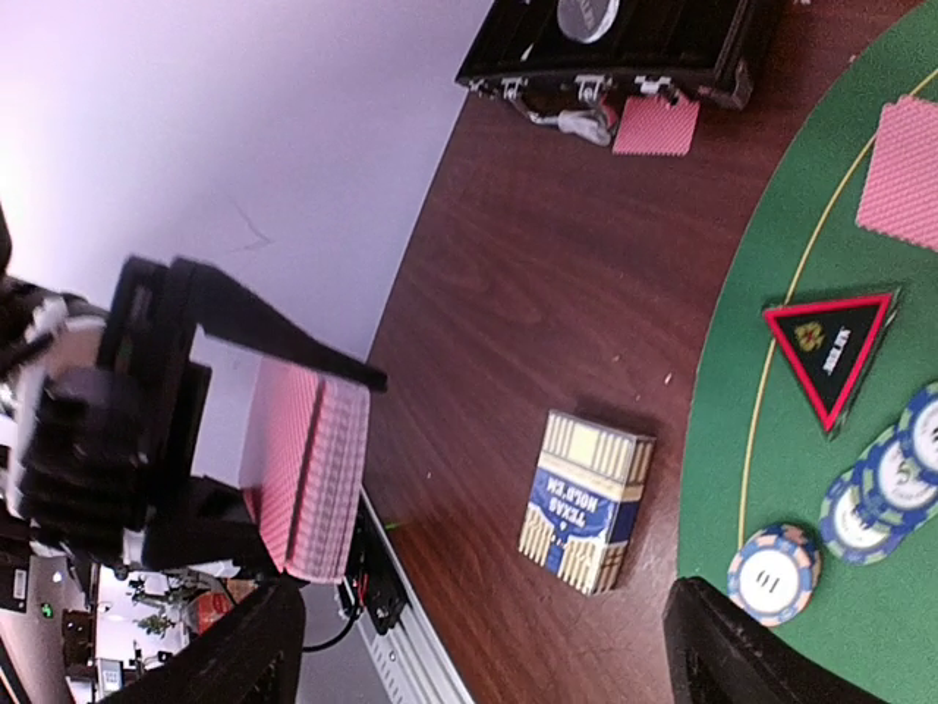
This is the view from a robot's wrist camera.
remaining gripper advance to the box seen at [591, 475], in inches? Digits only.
5.7
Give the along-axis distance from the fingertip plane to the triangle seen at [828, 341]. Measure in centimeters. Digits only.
9.5
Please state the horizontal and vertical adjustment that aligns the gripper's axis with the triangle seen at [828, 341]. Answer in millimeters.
143 to the right, then 22 up
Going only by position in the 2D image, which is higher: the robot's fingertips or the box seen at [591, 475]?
the box seen at [591, 475]
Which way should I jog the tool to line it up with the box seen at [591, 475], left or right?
right
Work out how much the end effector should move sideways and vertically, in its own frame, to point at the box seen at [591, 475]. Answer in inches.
2.3 to the right, then 3.1 down
